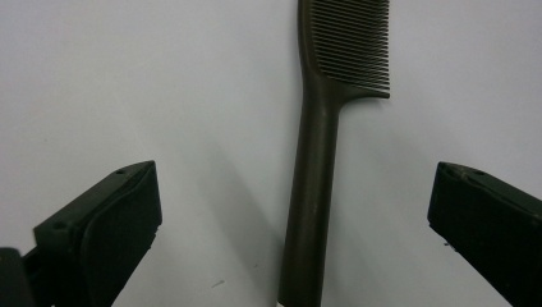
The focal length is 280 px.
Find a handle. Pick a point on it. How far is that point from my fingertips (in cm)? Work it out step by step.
Where the fingertips would meet: pixel (292, 169), depth: about 11.2 cm
Handle: pixel (303, 259), depth: about 11.8 cm
Ahead = object depth - fingertip depth = 11.8 - 11.2 = 0.6 cm
Right of the fingertips: about 0.5 cm
Down from the fingertips: about 3.9 cm
Straight-line distance = sqrt(ahead^2 + right^2 + down^2) = sqrt(0.6^2 + 0.5^2 + 3.9^2) = 4.0 cm
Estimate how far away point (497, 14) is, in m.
0.16
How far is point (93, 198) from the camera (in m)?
0.06
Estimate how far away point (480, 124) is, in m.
0.15
